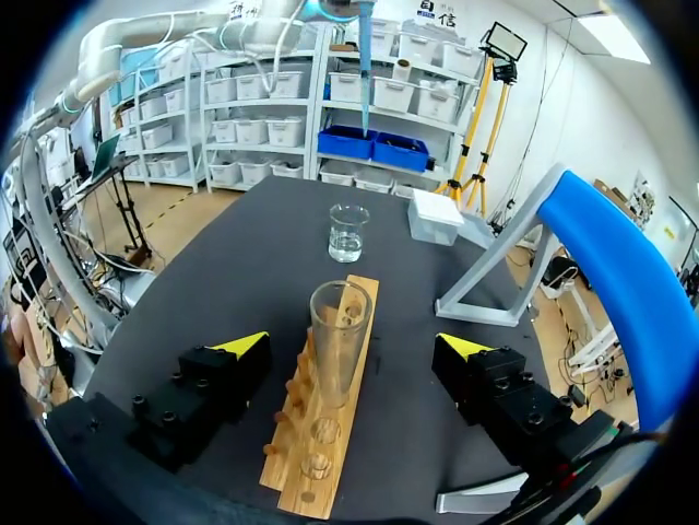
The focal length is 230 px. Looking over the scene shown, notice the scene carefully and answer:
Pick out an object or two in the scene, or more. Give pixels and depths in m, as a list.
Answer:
- wooden rack (324,448): 0.117 m

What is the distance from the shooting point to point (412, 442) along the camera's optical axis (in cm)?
18.4

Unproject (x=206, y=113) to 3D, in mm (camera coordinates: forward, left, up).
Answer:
(1773, 1601, 1543)

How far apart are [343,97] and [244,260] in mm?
1596

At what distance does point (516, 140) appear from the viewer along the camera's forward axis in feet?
5.517

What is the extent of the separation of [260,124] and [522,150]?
252.5cm

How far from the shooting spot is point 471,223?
0.539 meters

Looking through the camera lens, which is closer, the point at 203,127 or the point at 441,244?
the point at 441,244

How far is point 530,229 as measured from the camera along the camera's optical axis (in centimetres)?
21.9

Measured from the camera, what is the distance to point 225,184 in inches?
77.95

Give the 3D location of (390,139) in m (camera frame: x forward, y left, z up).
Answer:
(1.923, -0.335, 1.065)

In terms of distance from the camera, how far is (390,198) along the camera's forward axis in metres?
0.635

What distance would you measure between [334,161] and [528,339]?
209.9 centimetres

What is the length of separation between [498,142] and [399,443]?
2.469 meters

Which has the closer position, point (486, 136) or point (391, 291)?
point (391, 291)

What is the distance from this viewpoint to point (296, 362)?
249 millimetres

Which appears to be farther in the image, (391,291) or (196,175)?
(196,175)

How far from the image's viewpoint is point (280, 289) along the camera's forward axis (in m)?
0.333
